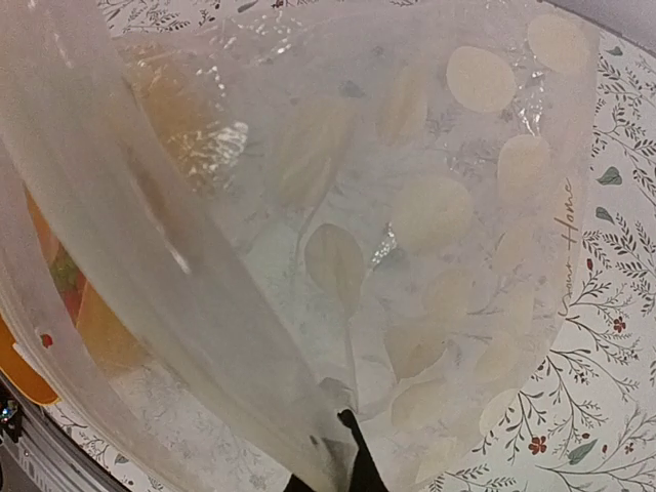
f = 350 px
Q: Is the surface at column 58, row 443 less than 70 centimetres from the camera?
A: yes
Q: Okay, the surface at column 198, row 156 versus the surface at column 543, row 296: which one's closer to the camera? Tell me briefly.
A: The surface at column 543, row 296 is closer.
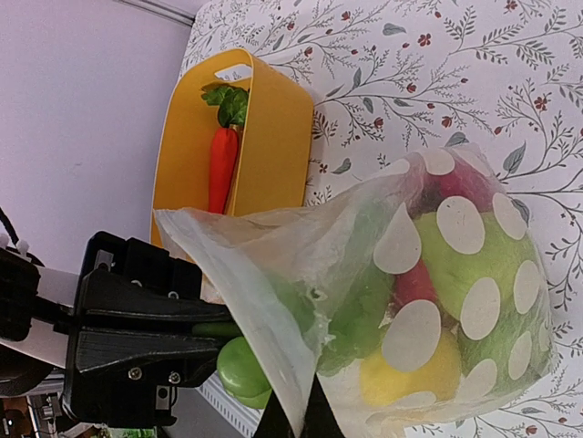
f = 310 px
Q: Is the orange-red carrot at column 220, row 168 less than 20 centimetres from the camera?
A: no
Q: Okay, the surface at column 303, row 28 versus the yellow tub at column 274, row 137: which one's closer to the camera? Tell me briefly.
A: The yellow tub at column 274, row 137 is closer.
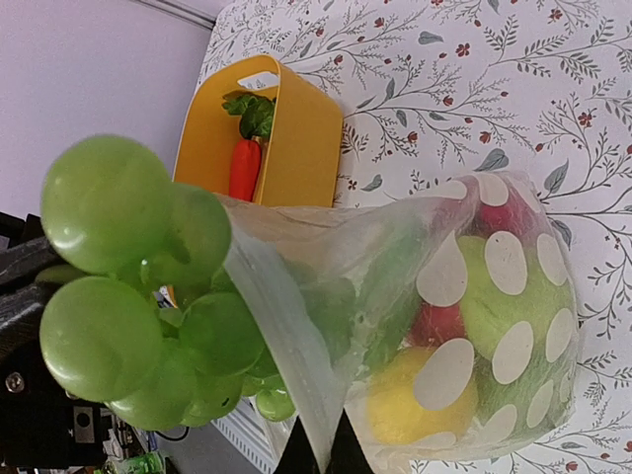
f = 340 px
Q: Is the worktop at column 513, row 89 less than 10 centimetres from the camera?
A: no
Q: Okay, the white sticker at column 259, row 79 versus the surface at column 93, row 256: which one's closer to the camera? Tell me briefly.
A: The surface at column 93, row 256 is closer.
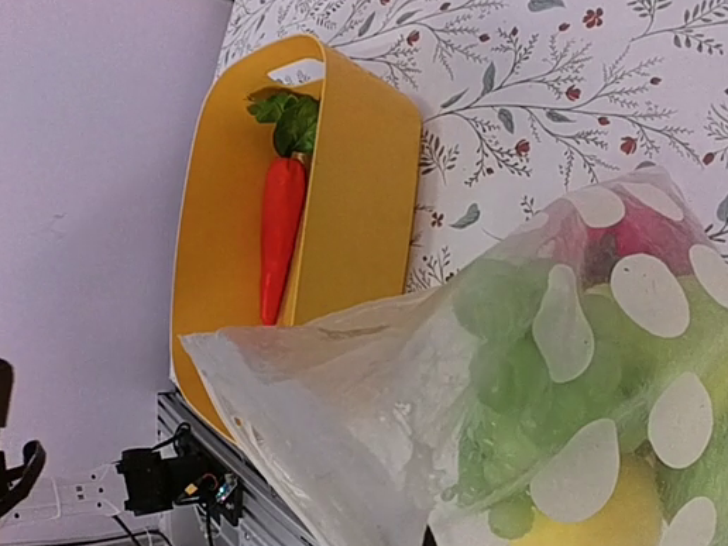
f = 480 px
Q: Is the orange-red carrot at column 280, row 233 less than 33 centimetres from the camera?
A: no
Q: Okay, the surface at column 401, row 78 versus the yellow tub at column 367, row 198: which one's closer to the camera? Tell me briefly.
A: The yellow tub at column 367, row 198 is closer.
